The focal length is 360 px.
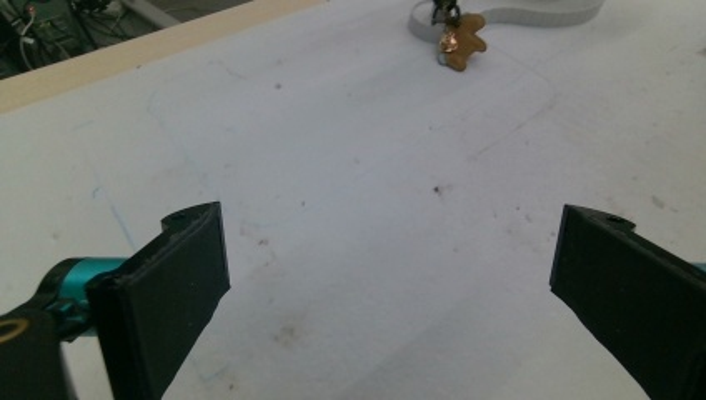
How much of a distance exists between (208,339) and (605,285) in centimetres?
16.8

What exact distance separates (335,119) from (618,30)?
31.7 centimetres

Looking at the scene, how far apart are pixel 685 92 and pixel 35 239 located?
492 millimetres

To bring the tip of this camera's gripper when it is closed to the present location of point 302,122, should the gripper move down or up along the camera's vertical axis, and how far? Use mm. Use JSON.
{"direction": "up", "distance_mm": 65}

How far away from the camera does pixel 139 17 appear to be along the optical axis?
4.943 feet

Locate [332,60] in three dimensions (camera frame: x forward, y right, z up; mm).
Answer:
(318, -19, 122)

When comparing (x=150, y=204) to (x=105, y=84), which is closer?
(x=150, y=204)

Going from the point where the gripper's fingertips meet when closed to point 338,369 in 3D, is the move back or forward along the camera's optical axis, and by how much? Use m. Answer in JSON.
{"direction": "forward", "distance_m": 0.058}

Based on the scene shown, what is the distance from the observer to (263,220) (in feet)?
0.718

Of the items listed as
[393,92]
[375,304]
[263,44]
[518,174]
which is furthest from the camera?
[263,44]

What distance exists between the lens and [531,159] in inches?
10.08

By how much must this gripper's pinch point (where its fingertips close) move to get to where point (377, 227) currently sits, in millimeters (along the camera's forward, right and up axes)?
(105, 5, -9)

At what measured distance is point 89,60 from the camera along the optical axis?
1.009ft

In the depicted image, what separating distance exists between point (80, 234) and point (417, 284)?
196mm

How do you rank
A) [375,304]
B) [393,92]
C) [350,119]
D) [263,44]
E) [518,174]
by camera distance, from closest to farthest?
[375,304], [518,174], [350,119], [393,92], [263,44]

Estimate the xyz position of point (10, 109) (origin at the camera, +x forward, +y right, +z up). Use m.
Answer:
(0.270, -0.257, 0.068)

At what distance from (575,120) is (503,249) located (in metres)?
0.143

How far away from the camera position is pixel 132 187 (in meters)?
0.231

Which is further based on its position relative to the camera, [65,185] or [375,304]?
[65,185]

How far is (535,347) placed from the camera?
180mm

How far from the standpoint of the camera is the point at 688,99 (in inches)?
11.92

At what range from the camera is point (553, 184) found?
0.797 ft

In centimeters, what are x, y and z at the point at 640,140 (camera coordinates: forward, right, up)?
(27.1, 21.7, 4.5)

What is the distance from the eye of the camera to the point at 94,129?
10.23 inches

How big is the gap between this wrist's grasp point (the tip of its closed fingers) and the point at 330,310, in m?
0.092

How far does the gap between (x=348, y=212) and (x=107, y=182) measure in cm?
15.8
